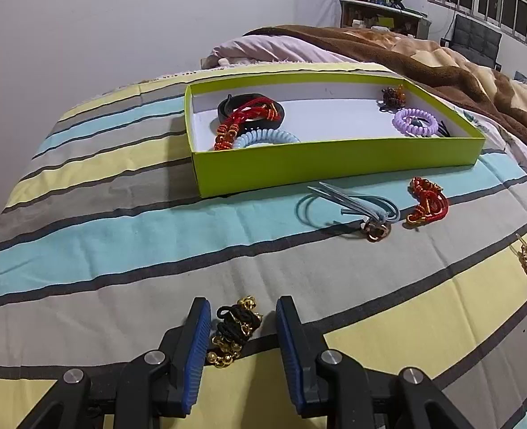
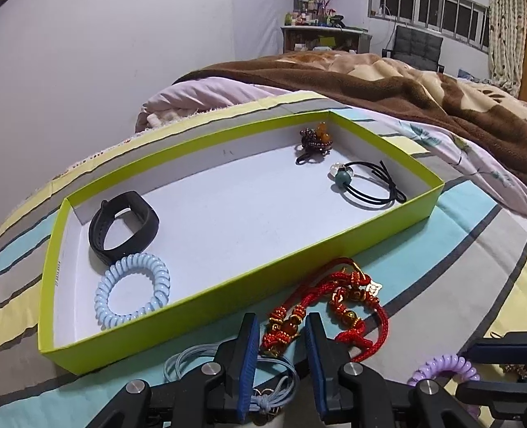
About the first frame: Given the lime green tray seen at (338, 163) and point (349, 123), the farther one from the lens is point (349, 123).
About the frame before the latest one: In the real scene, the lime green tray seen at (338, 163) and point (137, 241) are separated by 14.1 cm, point to point.
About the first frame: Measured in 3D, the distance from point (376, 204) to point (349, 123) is 11.8 cm.
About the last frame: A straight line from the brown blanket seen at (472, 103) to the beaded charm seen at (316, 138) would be 65.7 cm long.
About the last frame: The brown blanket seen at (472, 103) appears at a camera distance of 49.0 cm.
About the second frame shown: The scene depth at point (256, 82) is 55.6 cm.
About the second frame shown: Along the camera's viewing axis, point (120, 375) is 9.9 cm out.
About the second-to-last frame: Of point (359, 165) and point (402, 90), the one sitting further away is point (402, 90).
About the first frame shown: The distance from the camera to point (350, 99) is 30.8 cm.
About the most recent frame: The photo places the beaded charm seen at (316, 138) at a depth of 22.7 cm.
